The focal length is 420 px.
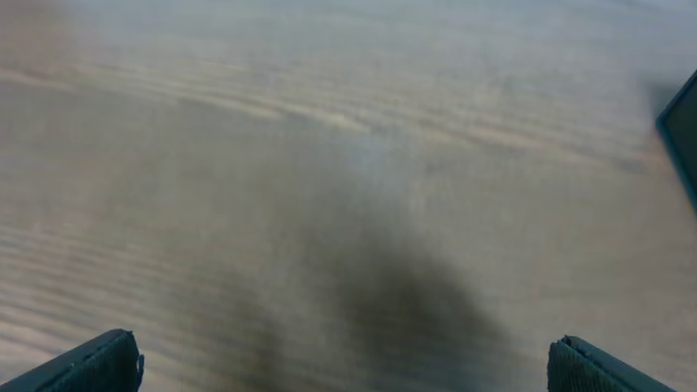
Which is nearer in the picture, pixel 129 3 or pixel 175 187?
pixel 175 187

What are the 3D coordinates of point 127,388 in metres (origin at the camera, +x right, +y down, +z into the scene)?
(-0.049, 0.042, 0.091)

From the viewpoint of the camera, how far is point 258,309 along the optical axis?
0.679ft

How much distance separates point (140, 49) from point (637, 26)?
433 millimetres

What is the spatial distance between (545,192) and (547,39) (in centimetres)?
17.7

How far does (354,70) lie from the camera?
329 millimetres

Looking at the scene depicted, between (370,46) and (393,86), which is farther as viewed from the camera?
(370,46)

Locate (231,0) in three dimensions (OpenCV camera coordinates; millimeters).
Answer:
(-107, -179, 388)

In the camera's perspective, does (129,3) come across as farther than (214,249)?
Yes

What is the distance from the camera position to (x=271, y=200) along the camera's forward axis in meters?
0.249

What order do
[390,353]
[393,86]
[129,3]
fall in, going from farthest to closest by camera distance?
1. [129,3]
2. [393,86]
3. [390,353]

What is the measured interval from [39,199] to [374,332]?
20.9 cm

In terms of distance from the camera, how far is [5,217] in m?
0.235

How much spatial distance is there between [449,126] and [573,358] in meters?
0.224

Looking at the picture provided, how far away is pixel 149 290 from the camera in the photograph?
21.1 centimetres

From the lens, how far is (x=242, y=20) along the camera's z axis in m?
0.369

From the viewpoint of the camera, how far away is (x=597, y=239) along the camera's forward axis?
24.0cm

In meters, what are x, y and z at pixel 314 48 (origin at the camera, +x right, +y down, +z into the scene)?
(-0.028, -0.120, 0.346)

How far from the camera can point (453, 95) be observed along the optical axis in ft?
1.033

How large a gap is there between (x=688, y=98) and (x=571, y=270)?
0.151 meters

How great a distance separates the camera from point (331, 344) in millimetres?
197

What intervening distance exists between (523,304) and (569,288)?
0.028m

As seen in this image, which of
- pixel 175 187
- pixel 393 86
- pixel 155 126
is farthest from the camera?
pixel 393 86
